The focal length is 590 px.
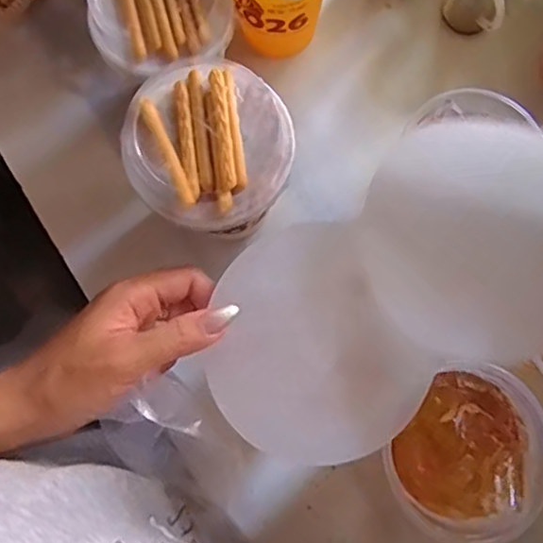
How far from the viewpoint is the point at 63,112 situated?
48.9 centimetres

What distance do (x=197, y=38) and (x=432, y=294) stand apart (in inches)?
8.20

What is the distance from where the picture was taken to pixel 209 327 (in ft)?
1.007

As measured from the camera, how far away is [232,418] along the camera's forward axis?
0.340 metres

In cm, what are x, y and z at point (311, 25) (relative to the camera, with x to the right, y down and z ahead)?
(3.5, -21.2, 47.2)

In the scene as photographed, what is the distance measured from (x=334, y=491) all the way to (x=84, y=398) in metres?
0.223

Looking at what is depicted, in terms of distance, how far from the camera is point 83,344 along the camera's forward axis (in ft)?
1.002

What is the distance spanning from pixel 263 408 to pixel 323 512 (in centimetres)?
14.9

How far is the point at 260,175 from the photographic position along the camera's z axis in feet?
1.050

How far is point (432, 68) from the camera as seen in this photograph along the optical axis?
0.473 m

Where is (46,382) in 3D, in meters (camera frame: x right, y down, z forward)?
(-0.106, 0.049, 0.303)

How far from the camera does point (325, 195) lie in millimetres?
477

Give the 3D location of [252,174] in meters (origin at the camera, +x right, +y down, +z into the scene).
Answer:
(-0.009, -0.056, 0.319)

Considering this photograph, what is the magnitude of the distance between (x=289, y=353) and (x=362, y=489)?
0.165 meters

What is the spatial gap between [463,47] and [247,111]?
0.260 m

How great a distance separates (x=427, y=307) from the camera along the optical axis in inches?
12.70

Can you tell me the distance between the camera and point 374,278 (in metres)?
0.327

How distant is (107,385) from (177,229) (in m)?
0.208
